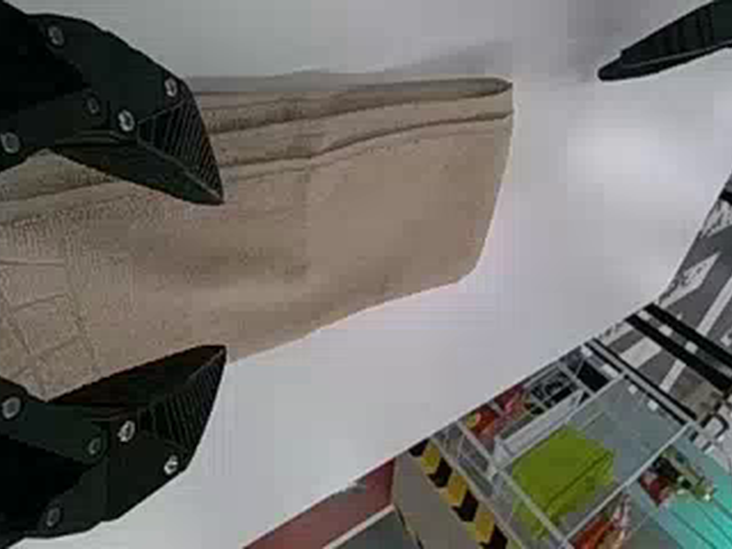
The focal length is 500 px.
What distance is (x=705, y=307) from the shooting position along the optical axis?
496.3 centimetres

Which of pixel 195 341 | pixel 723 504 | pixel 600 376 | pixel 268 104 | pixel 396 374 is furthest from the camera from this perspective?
pixel 600 376

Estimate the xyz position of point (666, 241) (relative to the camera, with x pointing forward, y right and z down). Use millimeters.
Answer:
(819, 520, -57)

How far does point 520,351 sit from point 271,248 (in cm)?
49.8

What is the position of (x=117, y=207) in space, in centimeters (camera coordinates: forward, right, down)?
(28.1, -13.5, -3.7)

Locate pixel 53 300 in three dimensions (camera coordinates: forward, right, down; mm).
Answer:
(286, -172, 15)

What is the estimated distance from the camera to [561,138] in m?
0.481

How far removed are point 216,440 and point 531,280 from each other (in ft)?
1.330

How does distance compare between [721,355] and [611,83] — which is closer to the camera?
[611,83]

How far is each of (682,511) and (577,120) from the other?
224.7 centimetres

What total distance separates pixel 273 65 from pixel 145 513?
0.395m

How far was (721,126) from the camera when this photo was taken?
683mm

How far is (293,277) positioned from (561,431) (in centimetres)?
165.2

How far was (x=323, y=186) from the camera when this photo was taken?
0.335 meters

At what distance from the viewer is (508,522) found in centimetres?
172.5

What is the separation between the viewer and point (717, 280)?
15.105ft

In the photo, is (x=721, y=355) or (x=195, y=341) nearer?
(x=195, y=341)

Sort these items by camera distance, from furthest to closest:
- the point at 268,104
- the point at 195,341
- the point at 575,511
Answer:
the point at 575,511, the point at 195,341, the point at 268,104

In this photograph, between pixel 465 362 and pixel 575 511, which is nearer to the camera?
pixel 465 362

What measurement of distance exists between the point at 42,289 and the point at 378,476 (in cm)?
274.5

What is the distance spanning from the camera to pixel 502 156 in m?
0.402

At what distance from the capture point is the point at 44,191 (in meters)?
0.257

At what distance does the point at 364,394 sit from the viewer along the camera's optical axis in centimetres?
54.7
